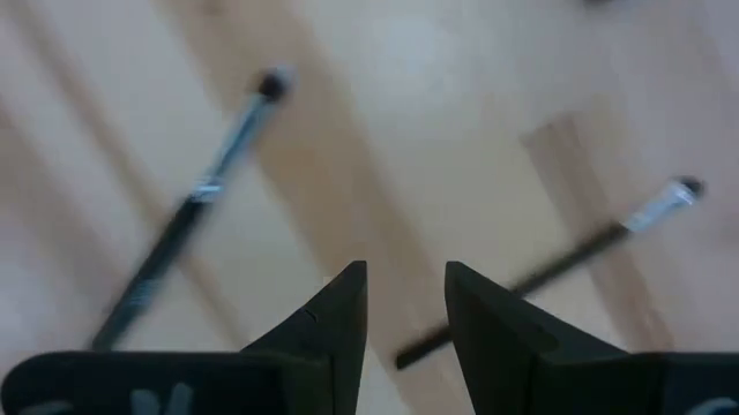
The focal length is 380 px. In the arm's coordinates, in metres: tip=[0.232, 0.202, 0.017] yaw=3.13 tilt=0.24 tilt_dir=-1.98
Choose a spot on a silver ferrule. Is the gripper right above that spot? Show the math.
Silver ferrule: pixel (676, 197)
Going straight down, the gripper lands at: (390, 246)
Error right in the picture ≈ 0.119 m
Error up in the picture ≈ 0.018 m
Picture right, in the arm's axes = (cos(yaw), sin(yaw)) = (cos(3.13), sin(3.13)) = (-1.000, 0.012)
Picture up, in the arm's axes = (-sin(yaw), cos(yaw)) = (-0.012, -1.000)
Move = error right · picture right + error up · picture up = 0.119 · (-1.000, 0.012) + 0.018 · (-0.012, -1.000) = (-0.119, -0.017) m
New position = tip + move = (0.232, 0.202) + (-0.119, -0.017) = (0.113, 0.185) m
Length of the move = √((-0.119)² + (-0.017)²) = 0.120 m
Lined up (within 0.02 m)? 0.120 ≥ 0.02, so no
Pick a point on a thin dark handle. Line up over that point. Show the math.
Thin dark handle: pixel (614, 234)
Going straight down, the gripper lands at: (390, 246)
Error right in the picture ≈ 0.092 m
Error up in the picture ≈ 0.003 m
Picture right, in the arm's axes = (cos(yaw), sin(yaw)) = (cos(3.13), sin(3.13)) = (-1.000, 0.012)
Picture up, in the arm's axes = (-sin(yaw), cos(yaw)) = (-0.012, -1.000)
Move = error right · picture right + error up · picture up = 0.092 · (-1.000, 0.012) + 0.003 · (-0.012, -1.000) = (-0.092, -0.002) m
New position = tip + move = (0.232, 0.202) + (-0.092, -0.002) = (0.140, 0.200) m
Length of the move = √((-0.092)² + (-0.002)²) = 0.092 m
Lined up already (within 0.02 m)? 0.092 ≥ 0.02, so no
